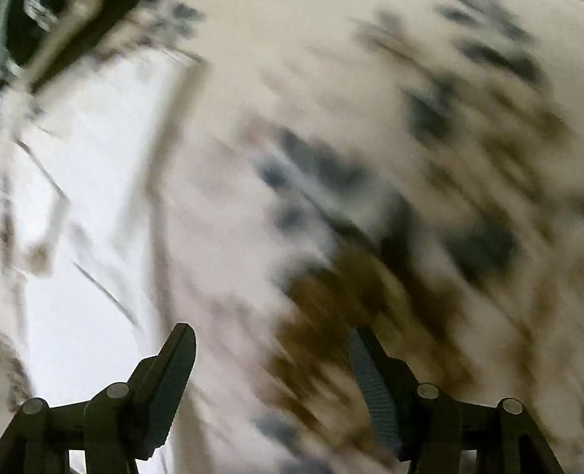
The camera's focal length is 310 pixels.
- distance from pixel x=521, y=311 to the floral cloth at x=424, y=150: 121 mm.
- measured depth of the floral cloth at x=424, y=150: 172 mm.
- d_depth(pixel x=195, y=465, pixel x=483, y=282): 97 mm.
